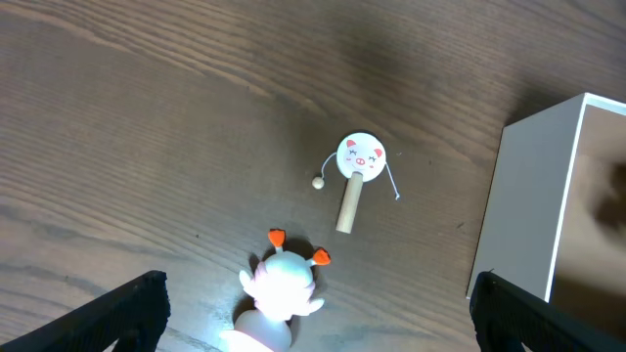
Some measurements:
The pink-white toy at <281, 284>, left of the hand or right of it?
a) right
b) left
b
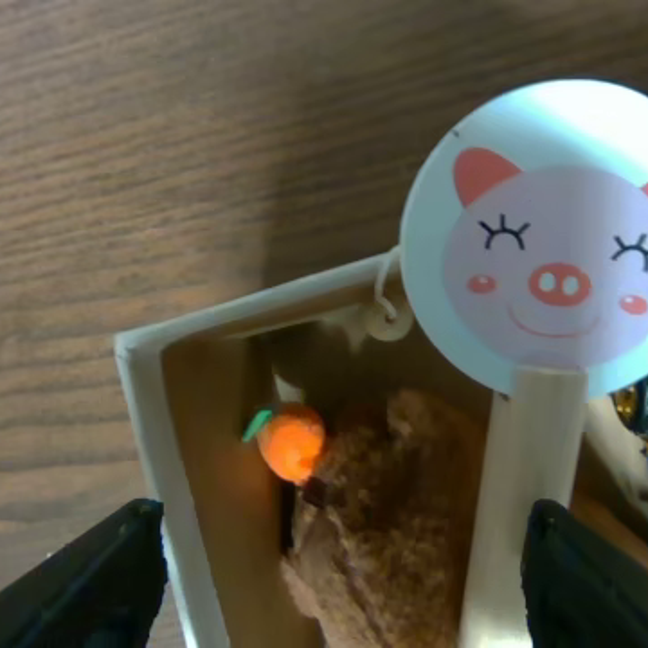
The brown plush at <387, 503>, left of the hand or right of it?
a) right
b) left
a
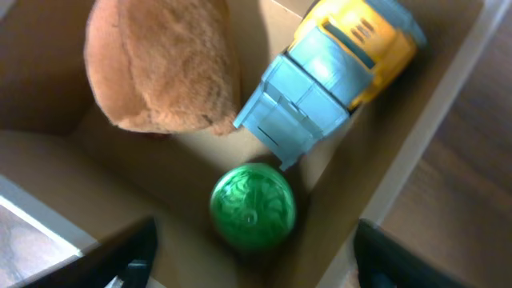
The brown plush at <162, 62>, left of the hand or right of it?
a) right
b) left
b
